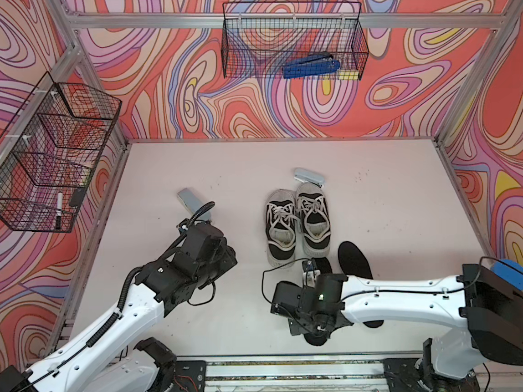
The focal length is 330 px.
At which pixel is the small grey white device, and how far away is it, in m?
(315, 178), 1.062 m
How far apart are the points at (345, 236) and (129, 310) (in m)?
0.647
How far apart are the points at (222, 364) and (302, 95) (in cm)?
82.3
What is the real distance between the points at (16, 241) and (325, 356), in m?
0.763
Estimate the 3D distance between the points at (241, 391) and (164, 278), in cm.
37.9
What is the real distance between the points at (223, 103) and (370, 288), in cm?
81.6
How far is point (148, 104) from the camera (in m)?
1.147
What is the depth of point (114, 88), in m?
1.087
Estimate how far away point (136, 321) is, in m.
0.494
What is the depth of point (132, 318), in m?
0.497
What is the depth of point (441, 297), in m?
0.460
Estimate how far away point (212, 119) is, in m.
1.195
